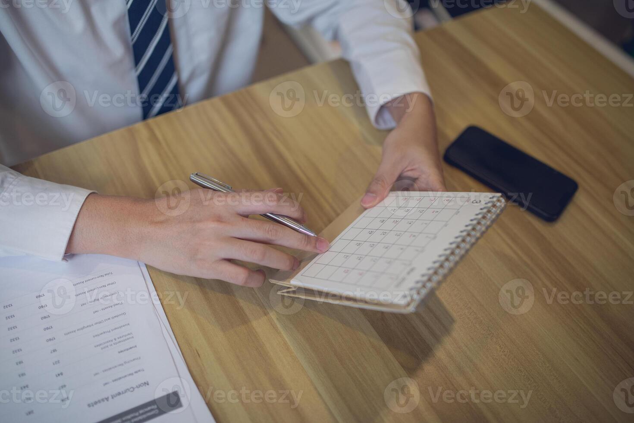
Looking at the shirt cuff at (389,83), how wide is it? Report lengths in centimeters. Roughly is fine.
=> 8cm
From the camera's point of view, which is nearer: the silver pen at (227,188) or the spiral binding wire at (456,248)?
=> The spiral binding wire
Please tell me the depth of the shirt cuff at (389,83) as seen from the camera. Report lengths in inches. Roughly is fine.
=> 23in
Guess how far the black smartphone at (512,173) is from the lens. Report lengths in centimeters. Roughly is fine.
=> 55cm
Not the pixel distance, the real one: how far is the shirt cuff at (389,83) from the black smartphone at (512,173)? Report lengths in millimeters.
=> 170mm
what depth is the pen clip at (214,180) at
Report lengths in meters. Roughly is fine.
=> 0.48m
